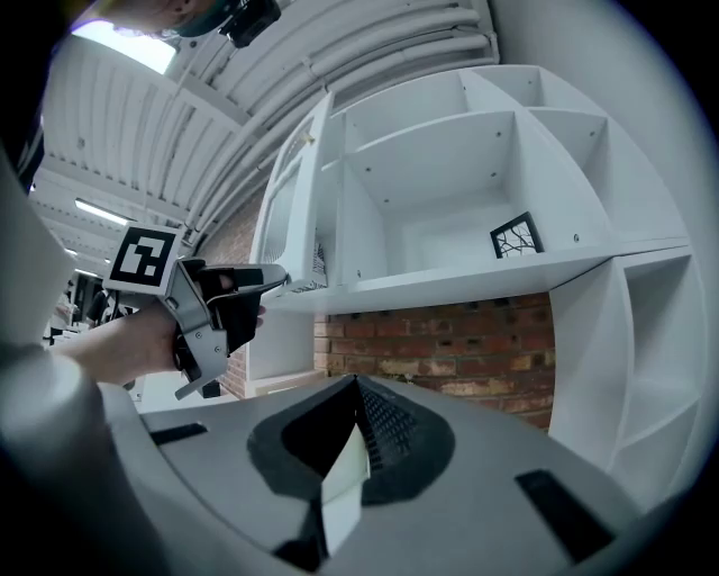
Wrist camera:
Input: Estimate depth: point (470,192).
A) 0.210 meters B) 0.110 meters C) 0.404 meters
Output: C
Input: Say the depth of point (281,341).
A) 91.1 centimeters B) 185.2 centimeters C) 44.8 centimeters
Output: C
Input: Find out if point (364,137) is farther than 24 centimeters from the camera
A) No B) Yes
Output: B
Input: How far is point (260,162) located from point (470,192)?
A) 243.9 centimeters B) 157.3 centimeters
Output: B
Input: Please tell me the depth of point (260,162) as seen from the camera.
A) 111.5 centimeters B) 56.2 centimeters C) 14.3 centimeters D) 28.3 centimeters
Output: A
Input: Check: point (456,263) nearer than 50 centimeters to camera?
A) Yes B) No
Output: A
